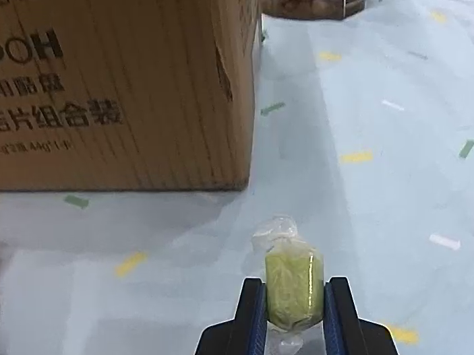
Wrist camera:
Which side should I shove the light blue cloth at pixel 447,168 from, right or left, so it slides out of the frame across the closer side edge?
left
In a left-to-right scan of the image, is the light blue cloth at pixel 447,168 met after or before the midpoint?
after
